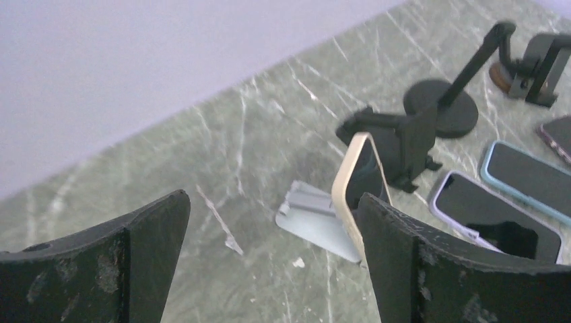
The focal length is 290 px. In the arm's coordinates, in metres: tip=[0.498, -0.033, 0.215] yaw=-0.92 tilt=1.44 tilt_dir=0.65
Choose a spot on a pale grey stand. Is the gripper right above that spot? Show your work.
Pale grey stand: at (306, 216)
Spot straight below the gripper: (272, 274)
Offset right in the image ≈ 0.038 m
Offset up in the image ≈ 0.063 m
Image right, in the arm's axes = (cos(yaw), sin(yaw)) = (cos(-0.92), sin(-0.92)) = (0.606, -0.796)
Image up, in the arm's axes = (-sin(yaw), cos(yaw)) = (0.796, 0.606)
Move = offset right × image right + offset up × image up = 0.038 × (0.606, -0.796) + 0.063 × (0.796, 0.606) = (0.073, 0.008) m
Goal = tip + move = (0.498, -0.033) + (0.073, 0.008) = (0.571, -0.025) m
Length of the move = √(0.073² + 0.008²) = 0.073 m
Lined up (within 0.02 m)? 0.073 ≥ 0.02, so no
